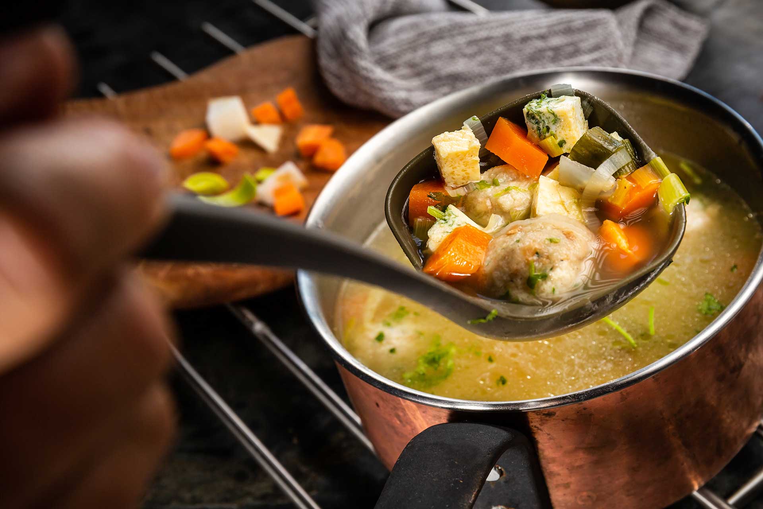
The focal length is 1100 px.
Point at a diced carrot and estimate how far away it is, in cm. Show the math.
Pixel: (458, 254)
Edges: (432, 274), (487, 234)
Size in the image = sqrt((487 - 432)^2 + (274 - 234)^2) = 68 px
Real size ≈ 2.2 cm
Distance from the camera = focal length * real size / size in the image = 1100 * 2.2 / 68 = 35.6 cm
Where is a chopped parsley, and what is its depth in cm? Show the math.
Pixel: (432, 366)
Edges: (410, 385), (454, 346)
Size in the image = sqrt((454 - 410)^2 + (385 - 346)^2) = 59 px
Real size ≈ 2.0 cm
Distance from the camera = focal length * real size / size in the image = 1100 * 2.0 / 59 = 37.3 cm
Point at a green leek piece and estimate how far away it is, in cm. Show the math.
Pixel: (235, 194)
Edges: (205, 202), (256, 185)
Size in the image = sqrt((256 - 205)^2 + (202 - 185)^2) = 54 px
Real size ≈ 2.6 cm
Distance from the camera = focal length * real size / size in the image = 1100 * 2.6 / 54 = 53.0 cm
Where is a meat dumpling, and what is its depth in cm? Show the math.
Pixel: (539, 259)
Edges: (482, 278), (597, 239)
Size in the image = sqrt((597 - 482)^2 + (278 - 239)^2) = 121 px
Real size ≈ 3.7 cm
Distance from the camera = focal length * real size / size in the image = 1100 * 3.7 / 121 = 33.6 cm
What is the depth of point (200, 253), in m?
0.22
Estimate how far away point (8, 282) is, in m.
0.18
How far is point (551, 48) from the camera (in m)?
0.54
